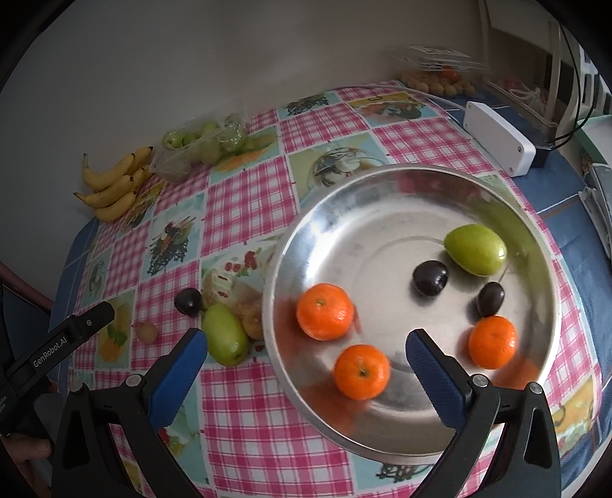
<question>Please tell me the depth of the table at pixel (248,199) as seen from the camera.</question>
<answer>10.9 inches.</answer>
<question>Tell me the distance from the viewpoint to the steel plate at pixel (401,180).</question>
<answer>7.7 inches.</answer>
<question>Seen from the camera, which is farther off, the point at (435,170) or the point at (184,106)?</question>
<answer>The point at (184,106).</answer>
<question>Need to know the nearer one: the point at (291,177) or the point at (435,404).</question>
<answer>The point at (435,404).</answer>
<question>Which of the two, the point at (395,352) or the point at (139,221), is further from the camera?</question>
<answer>The point at (139,221).</answer>
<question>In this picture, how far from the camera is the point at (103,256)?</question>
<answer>14.0 inches.</answer>
